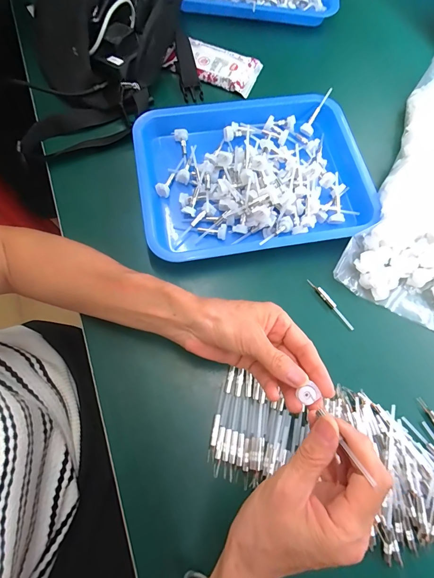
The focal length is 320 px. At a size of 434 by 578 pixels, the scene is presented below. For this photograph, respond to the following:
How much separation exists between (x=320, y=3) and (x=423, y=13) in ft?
0.691

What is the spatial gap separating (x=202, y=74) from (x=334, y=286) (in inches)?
14.55

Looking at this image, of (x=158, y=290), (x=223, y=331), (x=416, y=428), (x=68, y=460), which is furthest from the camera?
(x=68, y=460)

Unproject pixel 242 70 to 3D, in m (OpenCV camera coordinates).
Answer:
(0.039, -0.333, 0.481)

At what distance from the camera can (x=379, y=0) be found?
602 mm

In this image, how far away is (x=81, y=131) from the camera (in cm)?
43.2

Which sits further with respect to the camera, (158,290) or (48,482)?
(48,482)

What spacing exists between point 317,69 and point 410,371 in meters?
0.504

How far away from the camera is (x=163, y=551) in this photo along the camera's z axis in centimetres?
28.6

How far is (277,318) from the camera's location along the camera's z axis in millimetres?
282

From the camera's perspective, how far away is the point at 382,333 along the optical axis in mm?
358

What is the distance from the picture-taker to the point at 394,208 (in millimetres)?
379

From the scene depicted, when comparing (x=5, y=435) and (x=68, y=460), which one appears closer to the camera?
(x=5, y=435)

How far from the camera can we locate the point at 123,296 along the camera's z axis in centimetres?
29.5

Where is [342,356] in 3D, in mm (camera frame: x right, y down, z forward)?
(141, 76, 355)

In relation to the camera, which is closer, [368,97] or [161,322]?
[161,322]

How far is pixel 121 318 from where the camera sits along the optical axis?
1.011 ft

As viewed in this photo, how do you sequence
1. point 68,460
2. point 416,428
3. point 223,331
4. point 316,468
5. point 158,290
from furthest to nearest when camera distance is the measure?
point 68,460 > point 416,428 > point 158,290 > point 223,331 > point 316,468

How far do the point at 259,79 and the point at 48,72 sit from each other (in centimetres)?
36.0

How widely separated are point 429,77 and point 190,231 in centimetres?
44.8

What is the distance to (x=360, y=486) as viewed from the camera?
0.636 ft

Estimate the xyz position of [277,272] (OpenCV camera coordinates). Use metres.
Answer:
(0.073, -0.020, 0.379)

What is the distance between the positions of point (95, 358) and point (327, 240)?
287 mm
